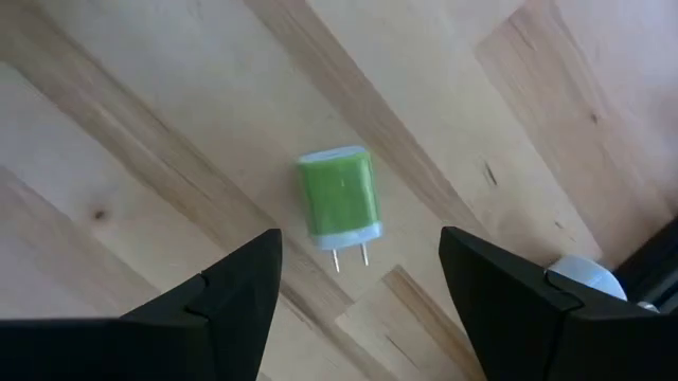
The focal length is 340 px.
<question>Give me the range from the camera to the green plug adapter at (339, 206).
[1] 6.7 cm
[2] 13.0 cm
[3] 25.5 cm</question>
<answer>2</answer>
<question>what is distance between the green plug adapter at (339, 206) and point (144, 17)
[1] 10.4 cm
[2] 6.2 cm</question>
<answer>1</answer>
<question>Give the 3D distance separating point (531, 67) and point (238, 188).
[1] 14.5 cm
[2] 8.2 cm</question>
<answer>1</answer>
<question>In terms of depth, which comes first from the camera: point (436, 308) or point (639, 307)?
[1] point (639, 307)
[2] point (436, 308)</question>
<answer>1</answer>
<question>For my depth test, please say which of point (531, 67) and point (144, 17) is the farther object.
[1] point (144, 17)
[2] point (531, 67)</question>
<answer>2</answer>
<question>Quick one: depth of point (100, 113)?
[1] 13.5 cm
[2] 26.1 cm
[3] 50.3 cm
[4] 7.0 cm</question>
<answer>1</answer>
